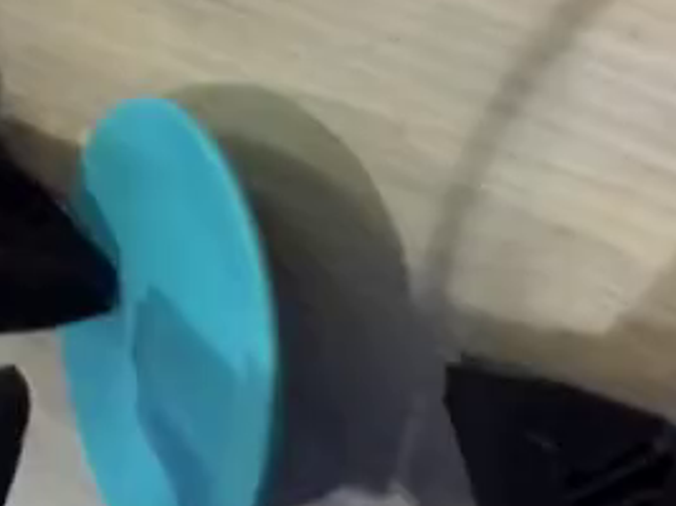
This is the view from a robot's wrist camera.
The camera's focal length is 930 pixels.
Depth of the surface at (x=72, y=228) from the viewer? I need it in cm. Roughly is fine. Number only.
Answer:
24
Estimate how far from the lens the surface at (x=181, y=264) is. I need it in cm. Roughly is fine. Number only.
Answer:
21
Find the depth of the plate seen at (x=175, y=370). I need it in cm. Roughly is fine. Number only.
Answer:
22
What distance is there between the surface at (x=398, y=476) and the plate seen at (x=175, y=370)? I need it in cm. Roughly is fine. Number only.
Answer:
6
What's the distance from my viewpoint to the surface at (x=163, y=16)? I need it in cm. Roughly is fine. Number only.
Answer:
23
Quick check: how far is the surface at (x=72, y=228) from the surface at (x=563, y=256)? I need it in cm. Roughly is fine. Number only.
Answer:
12
